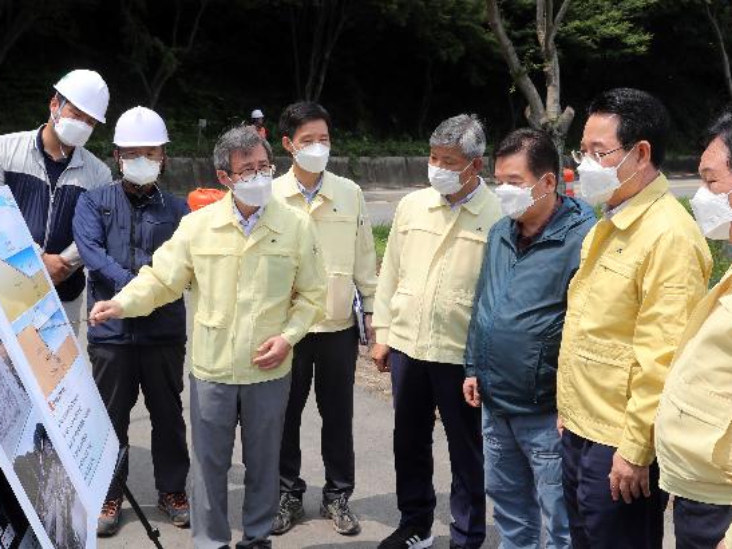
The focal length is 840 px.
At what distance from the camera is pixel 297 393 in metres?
4.04

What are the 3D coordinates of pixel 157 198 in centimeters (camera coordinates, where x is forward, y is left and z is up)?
(389, 97, 35)

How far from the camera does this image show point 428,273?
138 inches

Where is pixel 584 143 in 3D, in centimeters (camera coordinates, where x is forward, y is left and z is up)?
(271, -69, 42)

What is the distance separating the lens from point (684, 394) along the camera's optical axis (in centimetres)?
216

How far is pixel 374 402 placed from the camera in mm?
5679

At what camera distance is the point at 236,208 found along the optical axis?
336 centimetres

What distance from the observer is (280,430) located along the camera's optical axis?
3.45 m

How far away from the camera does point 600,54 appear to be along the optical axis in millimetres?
26072

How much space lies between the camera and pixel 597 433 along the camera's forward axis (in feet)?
8.67

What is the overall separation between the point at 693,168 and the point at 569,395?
2759cm

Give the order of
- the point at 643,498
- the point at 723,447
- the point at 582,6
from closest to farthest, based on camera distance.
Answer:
the point at 723,447
the point at 643,498
the point at 582,6

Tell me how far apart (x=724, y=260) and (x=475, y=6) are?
1758 centimetres

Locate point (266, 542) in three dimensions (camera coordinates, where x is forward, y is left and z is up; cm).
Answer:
(345, 41, -110)

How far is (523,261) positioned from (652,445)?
856 millimetres

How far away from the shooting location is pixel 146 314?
10.9 ft

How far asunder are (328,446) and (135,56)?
1731 centimetres

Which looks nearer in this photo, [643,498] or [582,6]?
[643,498]

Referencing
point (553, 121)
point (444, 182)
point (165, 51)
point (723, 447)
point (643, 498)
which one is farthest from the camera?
point (165, 51)

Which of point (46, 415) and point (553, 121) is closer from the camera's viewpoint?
point (46, 415)

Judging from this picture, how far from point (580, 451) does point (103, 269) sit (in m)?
2.14

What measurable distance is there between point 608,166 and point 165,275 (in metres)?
1.73

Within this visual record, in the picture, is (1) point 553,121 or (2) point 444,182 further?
(1) point 553,121
